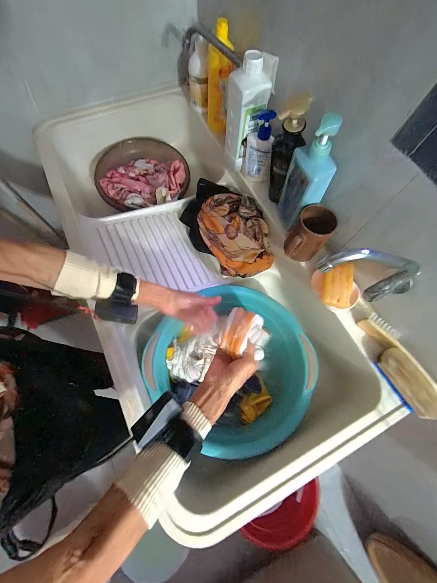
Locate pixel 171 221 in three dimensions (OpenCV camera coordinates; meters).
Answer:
(-0.143, -0.208, 0.680)

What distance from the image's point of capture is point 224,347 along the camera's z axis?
0.37m

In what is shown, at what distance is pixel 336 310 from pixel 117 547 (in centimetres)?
53.1

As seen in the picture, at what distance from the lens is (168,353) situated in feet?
1.86

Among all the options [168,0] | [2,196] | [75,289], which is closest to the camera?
[75,289]

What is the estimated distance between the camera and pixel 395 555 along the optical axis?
0.76 m

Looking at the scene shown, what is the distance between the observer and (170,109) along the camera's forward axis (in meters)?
0.80

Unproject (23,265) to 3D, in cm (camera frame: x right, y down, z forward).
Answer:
(-27.6, -3.6, 31.2)

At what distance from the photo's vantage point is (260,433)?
0.51 metres

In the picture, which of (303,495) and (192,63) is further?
(303,495)

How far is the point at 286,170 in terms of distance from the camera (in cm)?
52.9

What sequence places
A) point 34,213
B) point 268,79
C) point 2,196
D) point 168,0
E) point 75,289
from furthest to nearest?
point 34,213, point 2,196, point 168,0, point 268,79, point 75,289

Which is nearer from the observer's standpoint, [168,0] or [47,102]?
[168,0]

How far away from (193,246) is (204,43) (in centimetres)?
50.1

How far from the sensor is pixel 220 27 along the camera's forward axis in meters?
0.55

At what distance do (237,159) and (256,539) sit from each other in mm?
1207

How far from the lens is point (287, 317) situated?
0.59 meters

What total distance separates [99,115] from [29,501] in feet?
3.24

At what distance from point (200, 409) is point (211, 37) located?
30.90 inches

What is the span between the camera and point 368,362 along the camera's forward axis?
49.1 cm

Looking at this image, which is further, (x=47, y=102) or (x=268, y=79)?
(x=47, y=102)

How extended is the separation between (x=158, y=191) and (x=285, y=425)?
741 mm

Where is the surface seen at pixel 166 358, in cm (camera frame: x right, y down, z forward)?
(-13.2, 17.0, 55.9)
